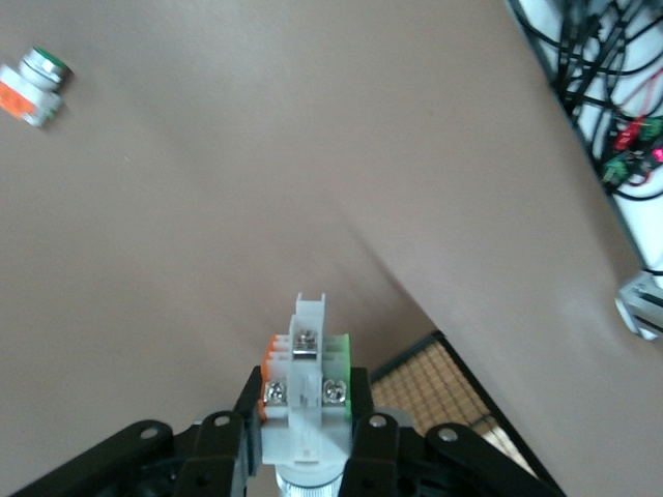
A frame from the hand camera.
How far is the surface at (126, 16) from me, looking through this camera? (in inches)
Approximately 14.7 inches
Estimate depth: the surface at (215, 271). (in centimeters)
Approximately 43.7 centimeters
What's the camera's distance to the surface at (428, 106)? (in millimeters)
Approximately 411 millimeters
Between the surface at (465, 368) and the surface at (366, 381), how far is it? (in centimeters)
Approximately 27.9 centimeters
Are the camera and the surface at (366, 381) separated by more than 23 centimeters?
No
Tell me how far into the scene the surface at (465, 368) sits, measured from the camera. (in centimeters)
Approximately 39.4 centimeters
